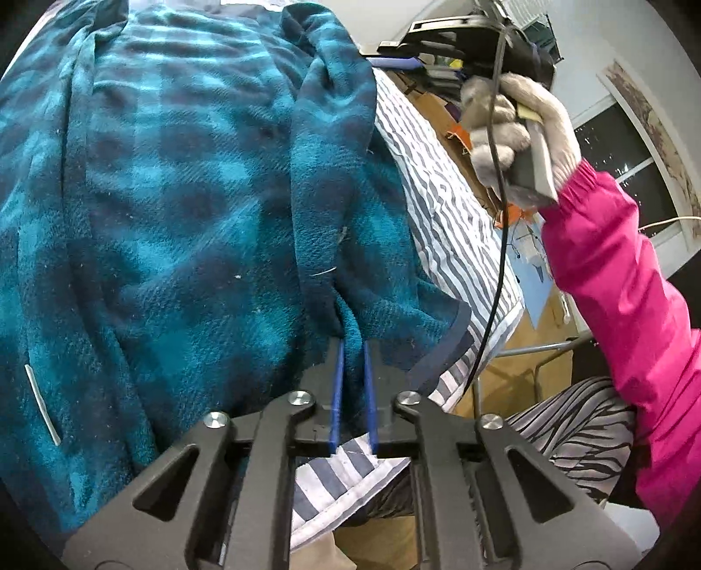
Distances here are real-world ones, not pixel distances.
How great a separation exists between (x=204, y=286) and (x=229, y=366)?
35mm

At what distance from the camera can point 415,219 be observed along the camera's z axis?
9.24 inches

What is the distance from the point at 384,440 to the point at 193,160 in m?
0.156

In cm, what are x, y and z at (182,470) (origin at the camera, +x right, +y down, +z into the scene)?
(-4.6, 5.2, 4.8)

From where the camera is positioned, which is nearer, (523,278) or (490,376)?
(490,376)

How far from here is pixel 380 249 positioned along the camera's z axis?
15.8 centimetres

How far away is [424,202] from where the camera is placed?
0.836 feet

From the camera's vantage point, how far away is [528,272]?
1.615 metres

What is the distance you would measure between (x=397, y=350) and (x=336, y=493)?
0.088 metres

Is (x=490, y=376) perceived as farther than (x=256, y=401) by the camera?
Yes

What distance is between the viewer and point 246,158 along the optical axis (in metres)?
0.140

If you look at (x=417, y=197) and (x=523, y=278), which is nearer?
(x=417, y=197)

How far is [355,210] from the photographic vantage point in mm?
161

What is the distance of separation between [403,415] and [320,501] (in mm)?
85

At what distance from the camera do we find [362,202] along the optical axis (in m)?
0.166

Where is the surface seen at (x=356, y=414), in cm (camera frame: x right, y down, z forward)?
(0.2, 5.9, 10.8)

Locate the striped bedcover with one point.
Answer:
(443, 219)

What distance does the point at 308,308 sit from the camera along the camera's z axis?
0.412ft
